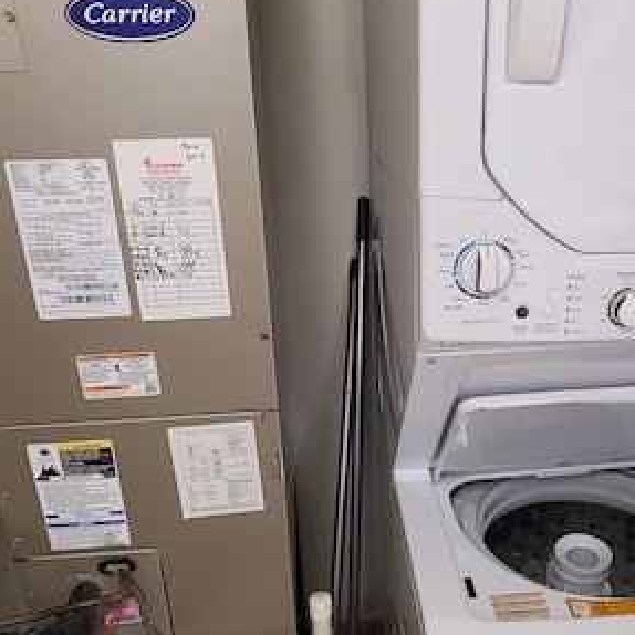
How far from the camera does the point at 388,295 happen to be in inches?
48.7

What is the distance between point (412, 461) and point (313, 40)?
2.83 feet

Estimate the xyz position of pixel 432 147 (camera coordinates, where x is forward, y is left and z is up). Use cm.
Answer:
(83, -13, 19)

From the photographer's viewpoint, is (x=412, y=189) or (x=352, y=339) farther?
(x=352, y=339)

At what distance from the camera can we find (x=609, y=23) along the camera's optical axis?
2.56 feet

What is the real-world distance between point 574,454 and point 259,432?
1.84 feet

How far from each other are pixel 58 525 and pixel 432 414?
614 mm

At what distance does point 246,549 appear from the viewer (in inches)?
47.8

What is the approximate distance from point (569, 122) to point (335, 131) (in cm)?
81

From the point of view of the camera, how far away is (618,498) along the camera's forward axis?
132cm

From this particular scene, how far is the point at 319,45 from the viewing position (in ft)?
4.96

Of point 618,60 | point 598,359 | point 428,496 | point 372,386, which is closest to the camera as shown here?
point 618,60

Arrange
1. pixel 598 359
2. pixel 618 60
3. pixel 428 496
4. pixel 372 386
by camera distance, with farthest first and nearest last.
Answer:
pixel 372 386
pixel 428 496
pixel 598 359
pixel 618 60

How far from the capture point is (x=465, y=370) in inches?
39.0

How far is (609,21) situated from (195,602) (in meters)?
1.07

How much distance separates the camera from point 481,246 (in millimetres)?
859

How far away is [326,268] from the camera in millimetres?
1682

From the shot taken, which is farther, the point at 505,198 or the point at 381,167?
the point at 381,167

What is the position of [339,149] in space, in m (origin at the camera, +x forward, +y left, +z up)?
(1.58, -0.05, 0.35)

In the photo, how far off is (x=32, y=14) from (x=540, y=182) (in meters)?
0.63

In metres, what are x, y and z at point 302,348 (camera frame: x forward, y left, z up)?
(1.75, 0.03, -0.08)

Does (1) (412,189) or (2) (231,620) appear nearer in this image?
(1) (412,189)

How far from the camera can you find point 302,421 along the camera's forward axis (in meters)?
1.82
